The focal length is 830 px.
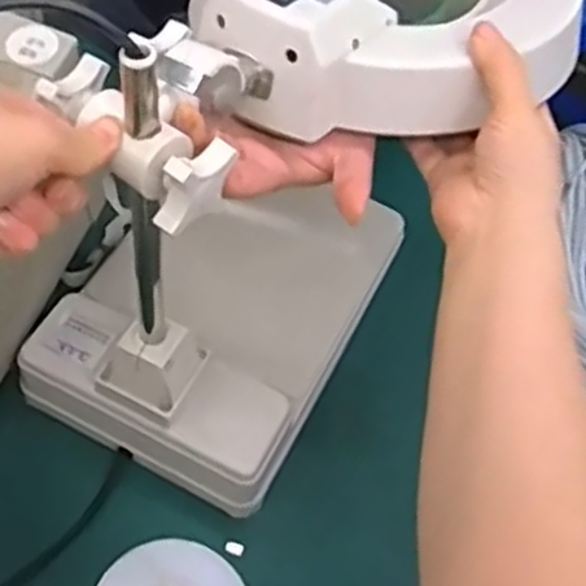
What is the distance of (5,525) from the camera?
550mm

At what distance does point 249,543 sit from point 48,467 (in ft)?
0.49

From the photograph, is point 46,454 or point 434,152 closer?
point 434,152

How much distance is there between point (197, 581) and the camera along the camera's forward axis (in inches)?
12.88

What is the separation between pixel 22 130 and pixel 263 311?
32.4 centimetres

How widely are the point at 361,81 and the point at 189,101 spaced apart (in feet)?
0.30

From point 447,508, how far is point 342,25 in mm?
242

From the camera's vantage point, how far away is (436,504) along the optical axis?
0.36 meters

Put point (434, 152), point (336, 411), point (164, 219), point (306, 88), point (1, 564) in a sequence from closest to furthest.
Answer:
point (164, 219) < point (306, 88) < point (434, 152) < point (1, 564) < point (336, 411)

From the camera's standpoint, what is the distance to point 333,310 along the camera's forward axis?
0.64 m

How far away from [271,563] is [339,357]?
16.2 centimetres

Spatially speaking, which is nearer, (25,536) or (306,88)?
(306,88)

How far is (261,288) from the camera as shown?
2.080 ft

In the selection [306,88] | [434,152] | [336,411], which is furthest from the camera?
[336,411]

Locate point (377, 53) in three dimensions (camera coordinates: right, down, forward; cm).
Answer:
(4.4, -12.6, 43.9)

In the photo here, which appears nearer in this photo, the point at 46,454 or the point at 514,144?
the point at 514,144

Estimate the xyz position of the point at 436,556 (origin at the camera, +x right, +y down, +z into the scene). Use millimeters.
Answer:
(58, 107, 347)

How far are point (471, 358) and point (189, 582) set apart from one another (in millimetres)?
154

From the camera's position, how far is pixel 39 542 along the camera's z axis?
1.784ft

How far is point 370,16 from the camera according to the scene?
0.44 m

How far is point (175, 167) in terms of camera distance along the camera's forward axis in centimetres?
35.7

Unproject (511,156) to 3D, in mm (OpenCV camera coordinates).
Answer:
(104, -66, 406)

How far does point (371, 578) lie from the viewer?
53.0cm
